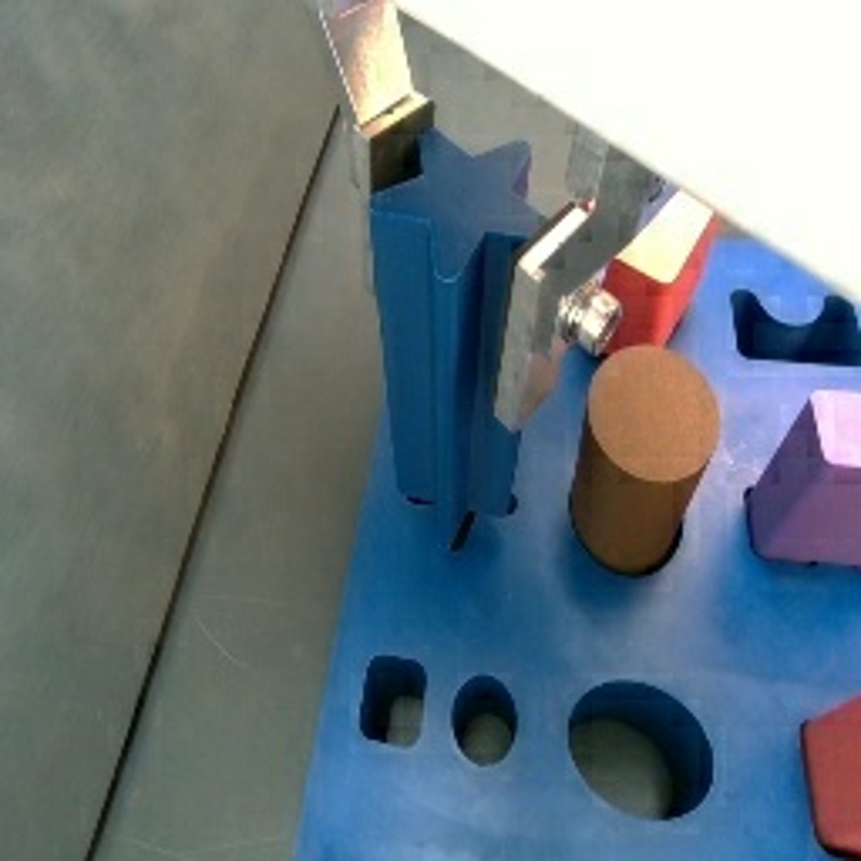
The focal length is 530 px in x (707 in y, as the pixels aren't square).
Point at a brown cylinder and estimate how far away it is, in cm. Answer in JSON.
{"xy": [650, 422], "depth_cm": 16.5}
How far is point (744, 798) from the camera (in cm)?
16.3
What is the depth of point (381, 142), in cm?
13.3
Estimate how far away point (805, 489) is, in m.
0.16
